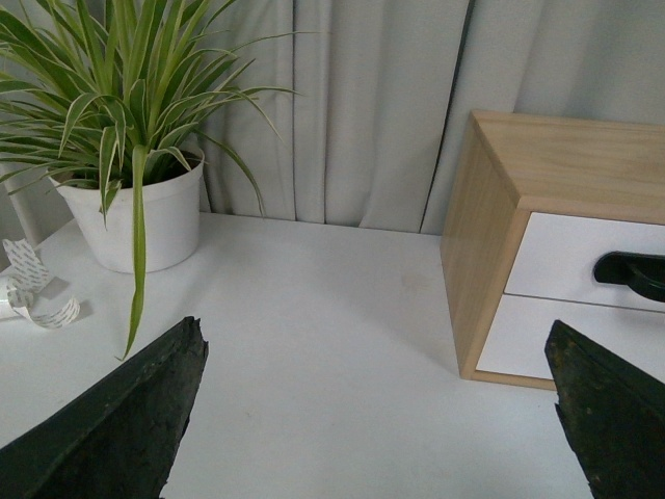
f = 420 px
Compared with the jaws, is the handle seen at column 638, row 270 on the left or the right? right
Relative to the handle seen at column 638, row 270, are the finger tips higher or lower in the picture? lower
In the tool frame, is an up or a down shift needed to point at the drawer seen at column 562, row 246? down
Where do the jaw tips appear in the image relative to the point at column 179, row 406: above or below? above
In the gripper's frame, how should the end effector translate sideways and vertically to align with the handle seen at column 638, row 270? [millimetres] 226 millimetres right, 99 millimetres down
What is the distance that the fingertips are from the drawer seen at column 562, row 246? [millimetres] 287 millimetres
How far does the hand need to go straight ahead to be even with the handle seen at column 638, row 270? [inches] 7.4 inches
